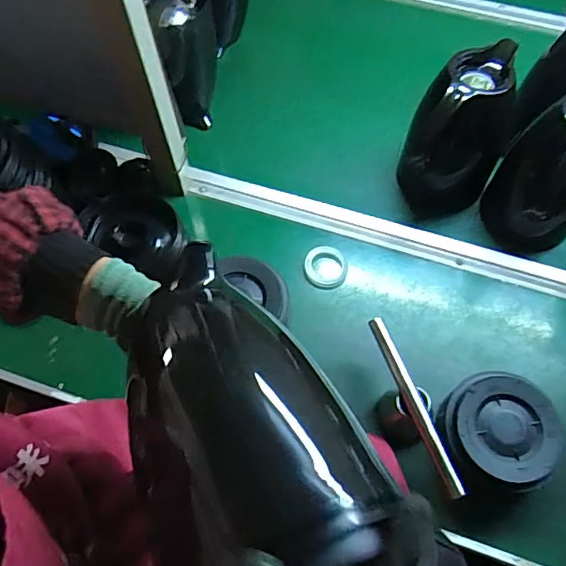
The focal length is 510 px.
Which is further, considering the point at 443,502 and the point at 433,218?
the point at 433,218

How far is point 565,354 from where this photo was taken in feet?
2.015

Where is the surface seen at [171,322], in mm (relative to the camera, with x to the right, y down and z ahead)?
(-80, 28, 363)

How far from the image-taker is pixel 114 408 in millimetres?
574

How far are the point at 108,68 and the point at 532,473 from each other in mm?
671

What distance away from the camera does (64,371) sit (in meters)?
0.618

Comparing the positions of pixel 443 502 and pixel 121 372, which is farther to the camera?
pixel 121 372

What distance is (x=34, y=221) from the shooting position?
0.369 metres

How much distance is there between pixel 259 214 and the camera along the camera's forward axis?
2.341ft

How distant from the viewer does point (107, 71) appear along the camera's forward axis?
2.135 feet

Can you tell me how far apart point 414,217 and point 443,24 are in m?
0.374

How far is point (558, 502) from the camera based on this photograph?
54.5 cm

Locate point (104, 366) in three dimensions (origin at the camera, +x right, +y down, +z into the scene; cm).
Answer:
(-22.5, 10.5, 63.8)

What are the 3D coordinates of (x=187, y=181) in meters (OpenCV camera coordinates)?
(-0.138, -0.147, 0.731)

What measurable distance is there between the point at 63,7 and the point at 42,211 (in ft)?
1.046

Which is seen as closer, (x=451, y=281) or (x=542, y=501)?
(x=542, y=501)

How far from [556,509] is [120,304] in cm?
49.9

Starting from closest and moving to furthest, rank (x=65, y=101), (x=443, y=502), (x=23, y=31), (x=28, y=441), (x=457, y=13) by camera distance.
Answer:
(x=28, y=441) → (x=443, y=502) → (x=23, y=31) → (x=65, y=101) → (x=457, y=13)

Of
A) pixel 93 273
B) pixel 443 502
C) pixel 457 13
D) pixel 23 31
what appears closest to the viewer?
pixel 93 273

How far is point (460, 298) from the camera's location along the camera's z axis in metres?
0.650

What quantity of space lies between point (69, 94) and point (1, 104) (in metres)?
0.111

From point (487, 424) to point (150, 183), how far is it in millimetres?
540

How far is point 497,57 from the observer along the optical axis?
0.579 m
